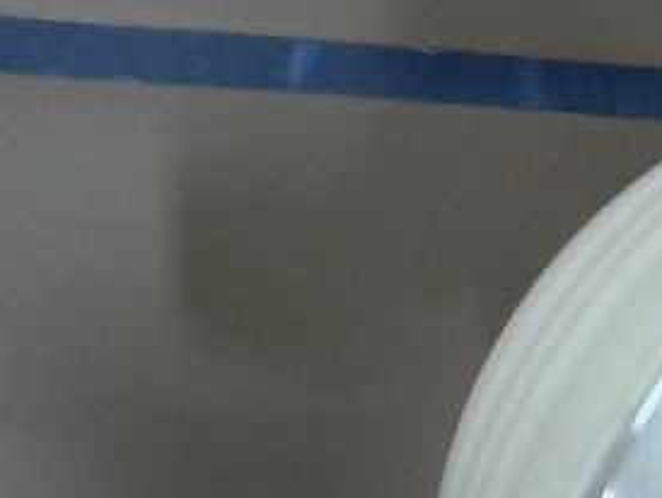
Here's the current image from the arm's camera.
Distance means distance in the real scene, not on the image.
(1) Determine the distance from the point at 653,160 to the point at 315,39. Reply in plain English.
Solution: The 3D distance between the point at 653,160 and the point at 315,39 comes to 2.7 in.
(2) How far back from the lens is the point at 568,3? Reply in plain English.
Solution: The point at 568,3 lies at roughly 8.0 in from the camera.
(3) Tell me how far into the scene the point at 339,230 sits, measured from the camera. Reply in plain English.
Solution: The point at 339,230 is at a depth of 8.3 in.
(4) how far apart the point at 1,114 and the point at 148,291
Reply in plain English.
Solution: The distance of the point at 1,114 from the point at 148,291 is about 1.6 in.
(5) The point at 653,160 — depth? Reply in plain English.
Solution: The camera depth at the point at 653,160 is 8.3 in.
